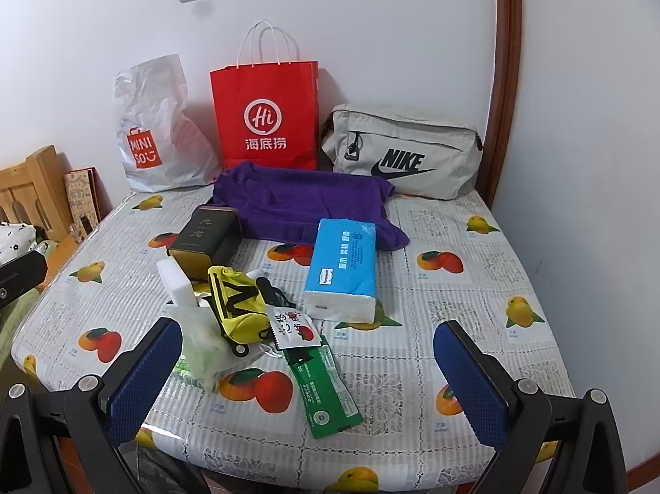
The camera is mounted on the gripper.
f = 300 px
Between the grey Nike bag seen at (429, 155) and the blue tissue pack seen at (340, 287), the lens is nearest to the blue tissue pack.
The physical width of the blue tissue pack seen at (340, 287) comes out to 85mm.
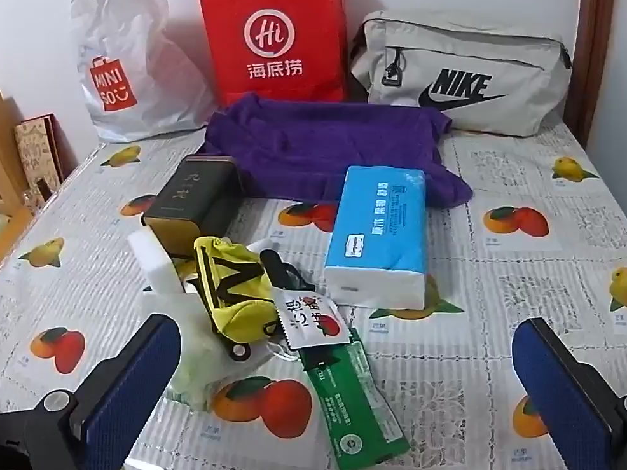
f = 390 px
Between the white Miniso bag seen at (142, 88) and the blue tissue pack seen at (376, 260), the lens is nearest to the blue tissue pack.
